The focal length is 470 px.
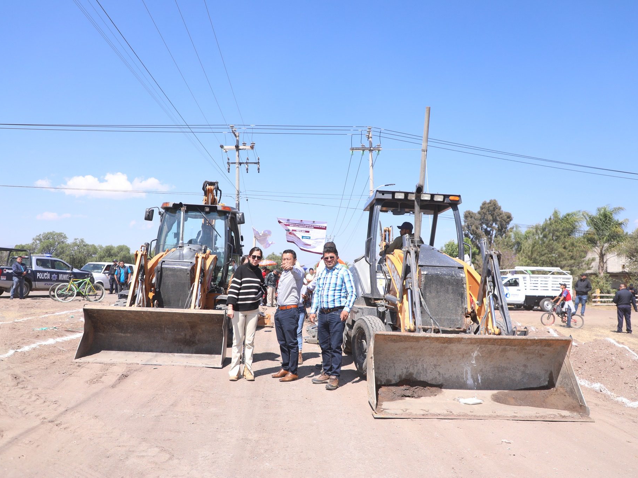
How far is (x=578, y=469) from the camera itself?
12.5 ft

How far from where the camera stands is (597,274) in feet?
117

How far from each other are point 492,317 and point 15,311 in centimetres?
1312

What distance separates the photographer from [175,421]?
15.5 ft

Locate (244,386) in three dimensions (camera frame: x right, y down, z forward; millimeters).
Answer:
(-1011, 2001, 6320)

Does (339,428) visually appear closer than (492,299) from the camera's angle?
Yes

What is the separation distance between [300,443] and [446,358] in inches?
85.5

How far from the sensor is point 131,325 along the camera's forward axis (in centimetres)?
743

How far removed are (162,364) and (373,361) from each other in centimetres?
350

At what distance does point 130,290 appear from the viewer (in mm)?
7834

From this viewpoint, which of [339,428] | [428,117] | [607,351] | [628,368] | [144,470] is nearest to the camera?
[144,470]

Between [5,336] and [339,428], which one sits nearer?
[339,428]

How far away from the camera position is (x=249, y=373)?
671cm

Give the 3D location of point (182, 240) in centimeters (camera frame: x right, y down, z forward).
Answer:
(-280, 4, 955)

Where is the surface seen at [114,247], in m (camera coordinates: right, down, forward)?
(-30.44, 1.31, 69.49)

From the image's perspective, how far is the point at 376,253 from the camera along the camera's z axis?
758 cm

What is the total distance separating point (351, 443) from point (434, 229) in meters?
4.70

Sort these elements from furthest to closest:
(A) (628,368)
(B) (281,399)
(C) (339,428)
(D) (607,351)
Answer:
(D) (607,351), (A) (628,368), (B) (281,399), (C) (339,428)

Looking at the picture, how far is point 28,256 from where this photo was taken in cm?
1924

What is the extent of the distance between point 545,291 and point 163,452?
23.0 metres

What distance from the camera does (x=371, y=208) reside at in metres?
7.87

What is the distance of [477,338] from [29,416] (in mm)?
4834
